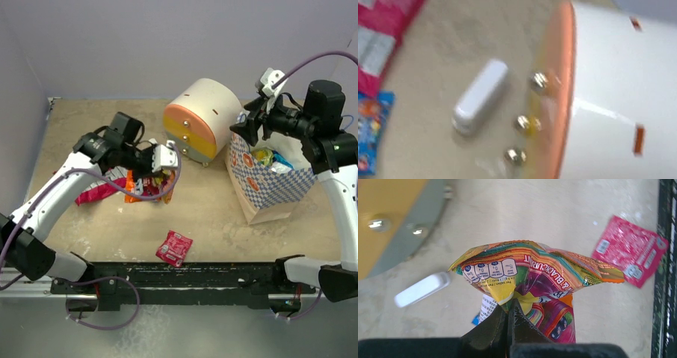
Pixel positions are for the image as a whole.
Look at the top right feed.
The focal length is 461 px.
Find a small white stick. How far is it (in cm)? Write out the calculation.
Pixel: (478, 95)
Edge pixels: (458, 131), (503, 62)
Size in the image = sqrt((503 - 458)^2 + (131 - 62)^2) = 82 px
True size ≈ 10.8 cm
Distance from the camera = focal length * true size / size in the image = 461 * 10.8 / 82 = 60.7 cm
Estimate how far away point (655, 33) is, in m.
0.393
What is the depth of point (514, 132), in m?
0.608
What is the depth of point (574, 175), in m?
0.346
